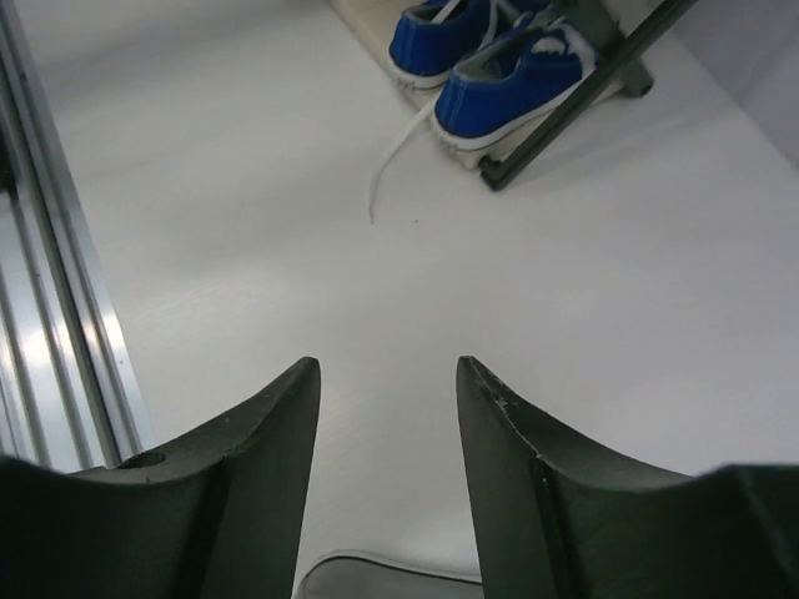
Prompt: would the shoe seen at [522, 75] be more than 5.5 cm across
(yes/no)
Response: yes

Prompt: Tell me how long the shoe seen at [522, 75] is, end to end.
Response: Best guess, 17.2 cm.

